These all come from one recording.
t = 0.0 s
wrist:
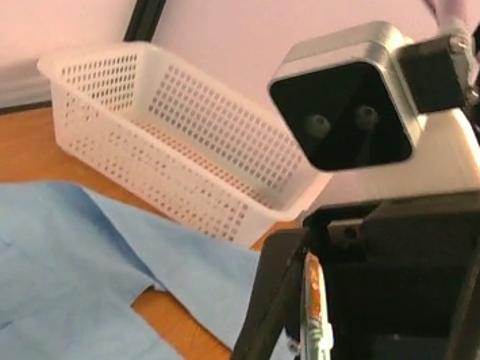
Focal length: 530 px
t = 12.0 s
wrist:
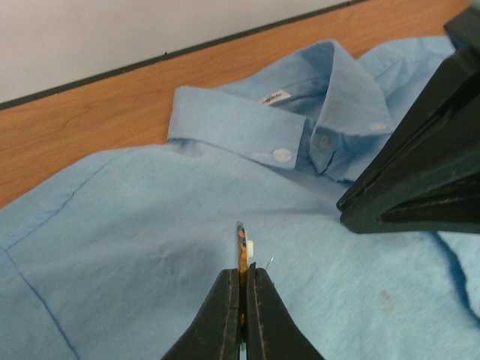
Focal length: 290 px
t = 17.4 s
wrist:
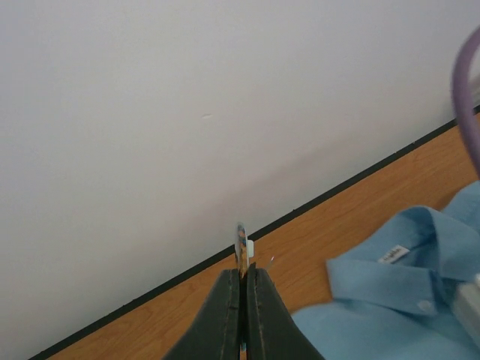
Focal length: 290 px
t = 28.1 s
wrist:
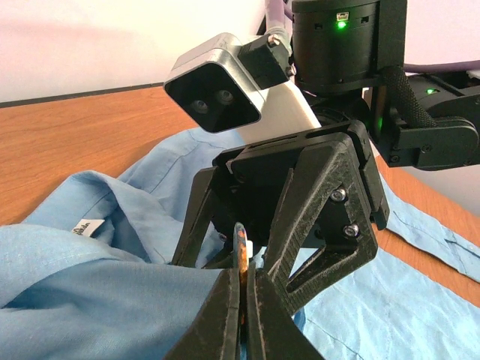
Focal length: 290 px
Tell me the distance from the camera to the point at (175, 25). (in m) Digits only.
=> 0.470
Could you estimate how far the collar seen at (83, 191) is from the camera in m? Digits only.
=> 0.232
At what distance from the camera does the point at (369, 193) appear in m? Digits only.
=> 0.157
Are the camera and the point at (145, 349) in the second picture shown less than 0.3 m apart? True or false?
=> True
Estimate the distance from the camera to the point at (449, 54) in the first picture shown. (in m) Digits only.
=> 0.149
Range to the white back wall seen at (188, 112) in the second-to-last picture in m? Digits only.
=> 0.339
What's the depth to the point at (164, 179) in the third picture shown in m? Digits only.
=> 0.361
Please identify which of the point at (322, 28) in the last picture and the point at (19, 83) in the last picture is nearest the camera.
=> point at (322, 28) in the last picture
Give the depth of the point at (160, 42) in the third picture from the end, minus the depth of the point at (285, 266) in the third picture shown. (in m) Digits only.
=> -0.097
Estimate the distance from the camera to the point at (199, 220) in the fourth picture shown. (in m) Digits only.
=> 0.162
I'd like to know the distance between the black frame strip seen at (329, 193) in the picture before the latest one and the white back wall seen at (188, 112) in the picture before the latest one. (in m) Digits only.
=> 0.284
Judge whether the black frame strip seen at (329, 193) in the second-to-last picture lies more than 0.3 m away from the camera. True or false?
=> True
